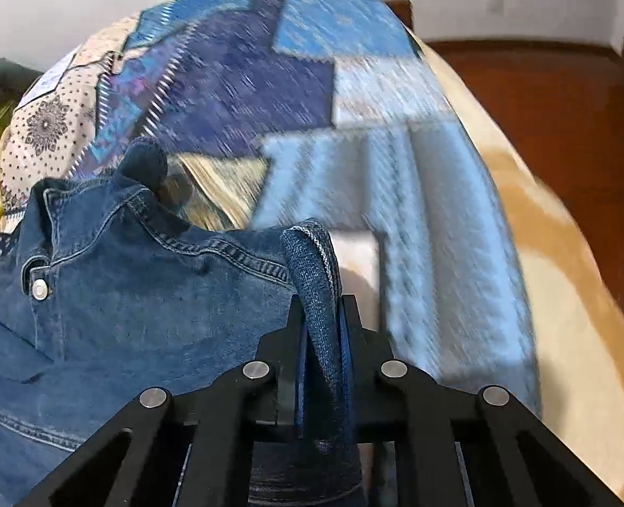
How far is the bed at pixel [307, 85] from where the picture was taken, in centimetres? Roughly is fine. about 35cm
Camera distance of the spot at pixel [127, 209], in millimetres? about 183mm
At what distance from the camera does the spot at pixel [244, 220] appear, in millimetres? about 240mm
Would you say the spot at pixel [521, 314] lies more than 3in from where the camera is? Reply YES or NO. YES
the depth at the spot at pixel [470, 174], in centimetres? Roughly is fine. about 21cm
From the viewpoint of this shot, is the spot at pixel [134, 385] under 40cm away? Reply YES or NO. YES
